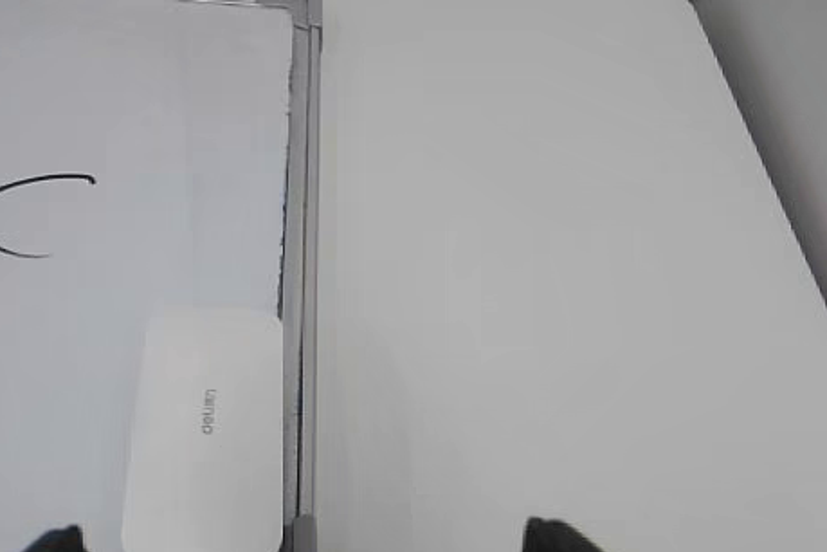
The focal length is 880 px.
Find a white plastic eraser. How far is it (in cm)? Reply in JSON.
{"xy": [204, 448], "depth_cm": 37.2}
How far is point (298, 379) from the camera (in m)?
0.409
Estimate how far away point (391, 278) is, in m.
0.458
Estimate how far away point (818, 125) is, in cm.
51.2
